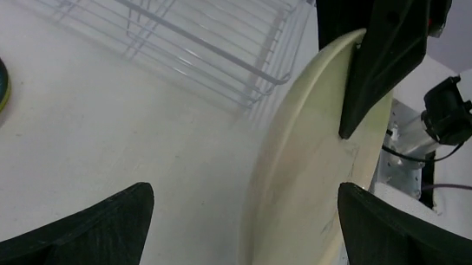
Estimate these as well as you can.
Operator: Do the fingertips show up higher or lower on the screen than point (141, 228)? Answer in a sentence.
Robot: In the picture, the fingertips appear higher than point (141, 228).
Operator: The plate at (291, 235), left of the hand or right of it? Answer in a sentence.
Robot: With respect to the fingers, the plate at (291, 235) is located on the right.
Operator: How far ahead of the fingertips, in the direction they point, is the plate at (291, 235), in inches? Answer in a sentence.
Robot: The forward offset of the plate at (291, 235) from the gripper's fingertips along the tool axis is 0.8 inches.
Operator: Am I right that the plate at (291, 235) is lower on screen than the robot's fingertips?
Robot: Yes.
